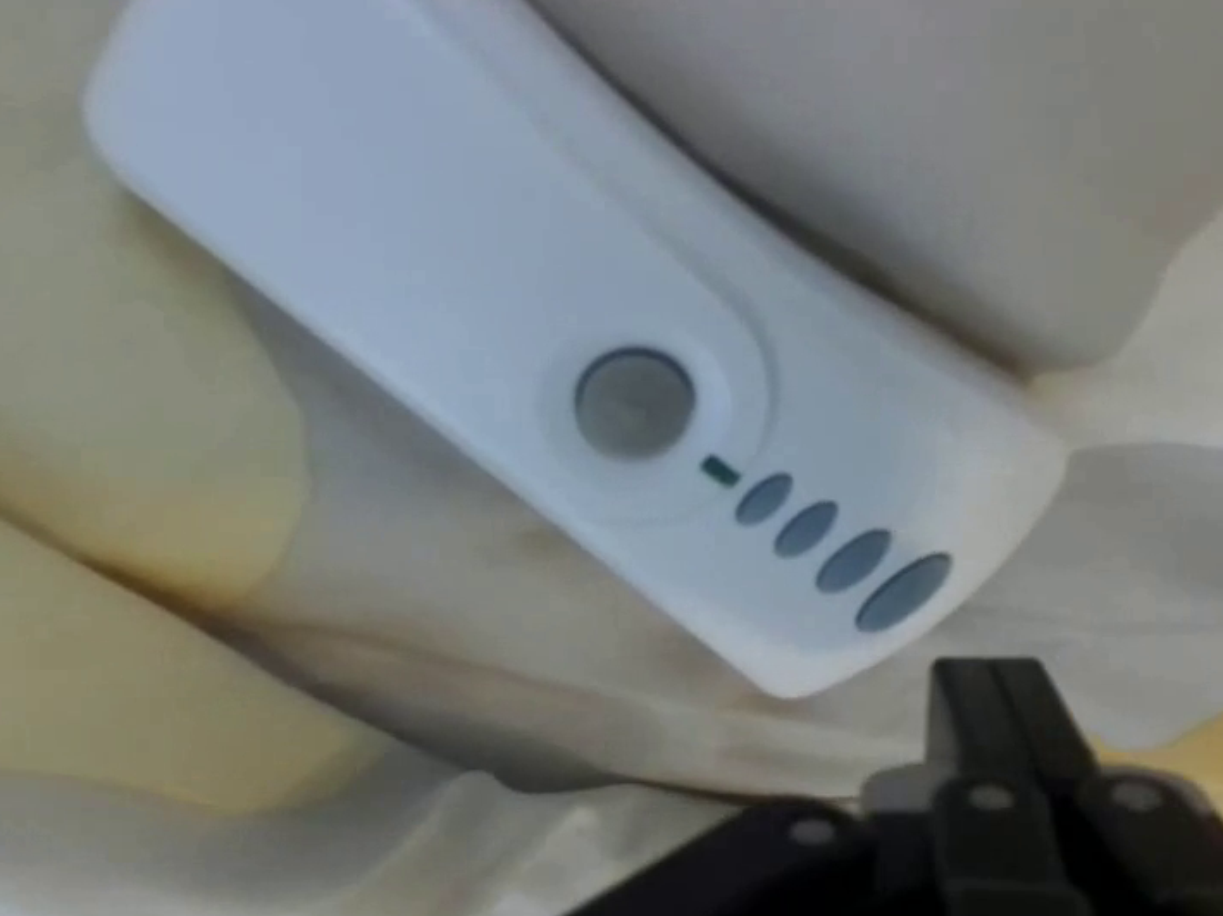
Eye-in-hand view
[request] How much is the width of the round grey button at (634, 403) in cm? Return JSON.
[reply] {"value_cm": 1.5}
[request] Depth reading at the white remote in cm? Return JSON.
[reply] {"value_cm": 14.5}
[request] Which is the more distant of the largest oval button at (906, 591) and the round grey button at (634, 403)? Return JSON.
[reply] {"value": "largest oval button"}
